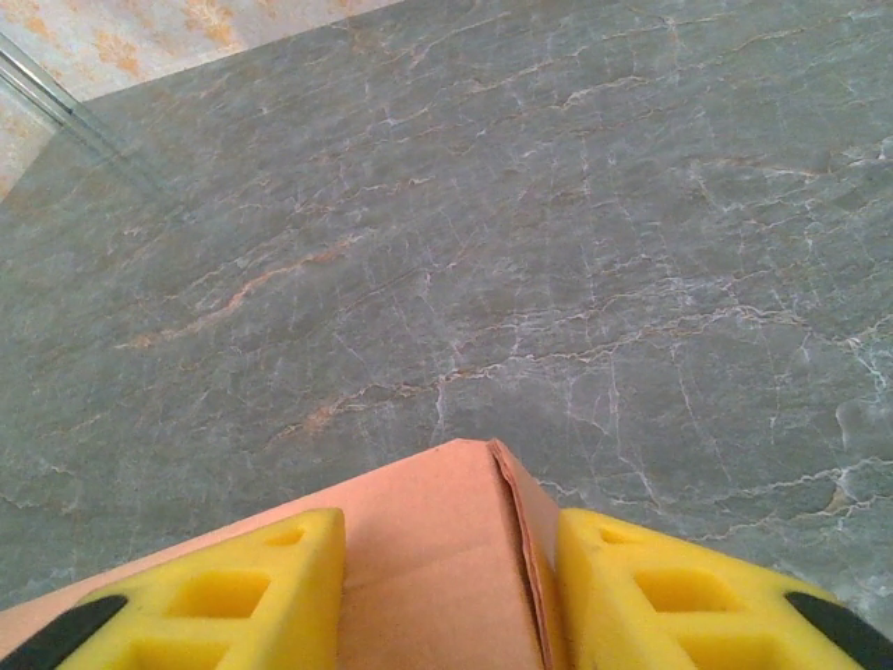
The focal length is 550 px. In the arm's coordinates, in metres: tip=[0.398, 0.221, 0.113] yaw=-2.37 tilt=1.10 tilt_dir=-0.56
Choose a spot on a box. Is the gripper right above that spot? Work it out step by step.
Box: pixel (451, 526)
Spot straight below the gripper: (454, 535)
Gap right in the picture ≈ 0.001 m
Gap up in the picture ≈ 0.000 m
Picture right, in the arm's axes = (cos(yaw), sin(yaw)) = (cos(-2.37), sin(-2.37)) = (-0.717, -0.697)
Picture up, in the arm's axes = (-sin(yaw), cos(yaw)) = (0.697, -0.717)
Move = gap right × picture right + gap up × picture up = 0.001 × (-0.717, -0.697) + 0.000 × (0.697, -0.717) = (-0.001, -0.001) m
Target = tip + move = (0.398, 0.221) + (-0.001, -0.001) = (0.397, 0.220) m
Distance to move = √((-0.001)² + (-0.001)²) = 0.001 m
Lined up (within 0.02 m)? 0.001 < 0.02, so yes
